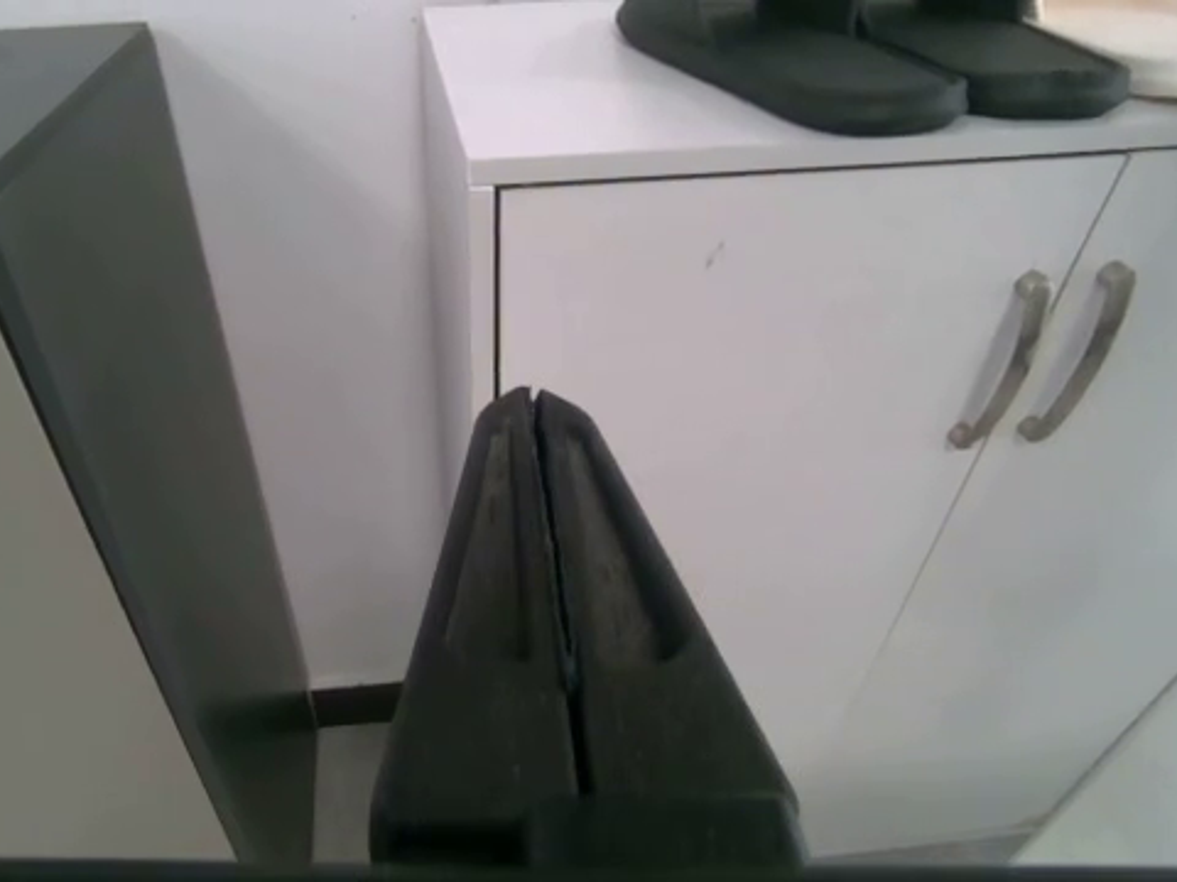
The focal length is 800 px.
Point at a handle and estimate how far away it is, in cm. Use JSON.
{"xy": [1116, 278], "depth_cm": 36.0}
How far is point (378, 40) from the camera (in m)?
0.522
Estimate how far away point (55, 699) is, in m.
0.463
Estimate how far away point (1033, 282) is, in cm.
35.9
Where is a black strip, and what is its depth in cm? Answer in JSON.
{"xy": [354, 706], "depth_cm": 93.6}
